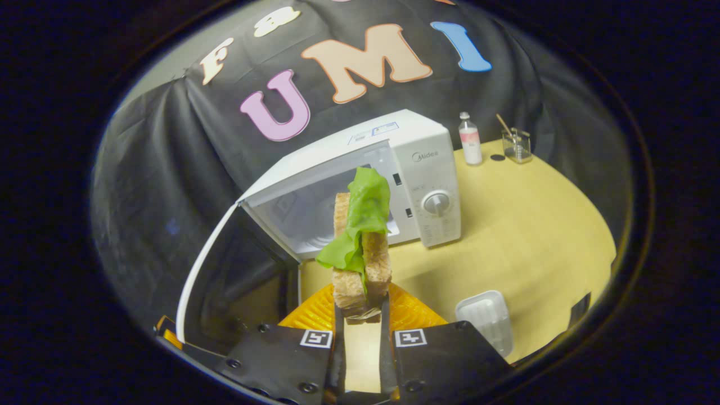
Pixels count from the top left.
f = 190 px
the surface at (231, 103) range from camera: 42.5cm
the surface at (411, 288) rearward offset from the surface at (399, 174): 3.8cm
the surface at (234, 224) distance to camera: 26.8cm
distance from the surface at (234, 224) to the surface at (489, 109): 86.9cm
distance between the surface at (231, 103) and the surface at (411, 288): 85.0cm
